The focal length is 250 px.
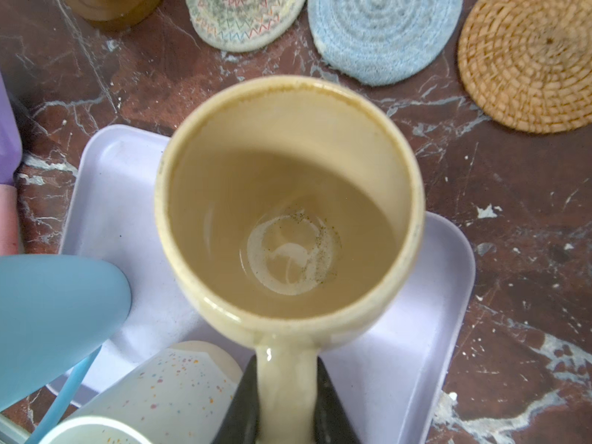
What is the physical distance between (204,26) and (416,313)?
0.262 metres

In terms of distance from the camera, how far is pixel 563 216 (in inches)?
6.86

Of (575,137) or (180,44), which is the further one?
(180,44)

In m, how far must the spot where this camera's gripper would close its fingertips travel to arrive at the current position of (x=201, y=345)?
0.108

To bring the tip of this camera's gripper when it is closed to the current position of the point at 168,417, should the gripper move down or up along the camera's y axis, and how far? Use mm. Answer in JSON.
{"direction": "down", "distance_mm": 35}

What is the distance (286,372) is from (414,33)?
21.4 centimetres

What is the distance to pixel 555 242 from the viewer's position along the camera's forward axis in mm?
174

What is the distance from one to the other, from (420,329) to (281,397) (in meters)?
0.144

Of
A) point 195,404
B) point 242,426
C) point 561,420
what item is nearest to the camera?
point 242,426

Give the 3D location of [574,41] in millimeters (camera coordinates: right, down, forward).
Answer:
(176, -107, 171)

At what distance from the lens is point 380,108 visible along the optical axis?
18.9 centimetres

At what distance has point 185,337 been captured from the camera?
20.0 centimetres

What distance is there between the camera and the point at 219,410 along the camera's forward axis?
13.7 centimetres

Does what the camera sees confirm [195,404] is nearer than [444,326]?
Yes

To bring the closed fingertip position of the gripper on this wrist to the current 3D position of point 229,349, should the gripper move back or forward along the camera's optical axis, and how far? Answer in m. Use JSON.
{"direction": "forward", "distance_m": 0.100}

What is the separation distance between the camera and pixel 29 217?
22.4cm

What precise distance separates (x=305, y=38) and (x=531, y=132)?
0.169 meters

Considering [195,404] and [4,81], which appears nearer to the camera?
[195,404]

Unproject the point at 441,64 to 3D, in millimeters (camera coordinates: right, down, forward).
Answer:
(103, -105, 185)

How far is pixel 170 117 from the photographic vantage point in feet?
0.684

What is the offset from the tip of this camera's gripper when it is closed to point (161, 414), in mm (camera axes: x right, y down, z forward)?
(-56, 33, 18)

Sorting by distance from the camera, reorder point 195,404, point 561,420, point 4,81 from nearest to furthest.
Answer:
1. point 195,404
2. point 561,420
3. point 4,81

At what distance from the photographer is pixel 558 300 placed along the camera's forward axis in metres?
0.173

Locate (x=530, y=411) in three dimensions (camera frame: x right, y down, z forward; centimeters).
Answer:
(15.4, 11.7, 17.4)

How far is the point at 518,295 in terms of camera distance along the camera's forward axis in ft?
0.578

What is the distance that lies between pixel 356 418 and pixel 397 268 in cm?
16.2

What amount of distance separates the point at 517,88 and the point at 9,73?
433 mm
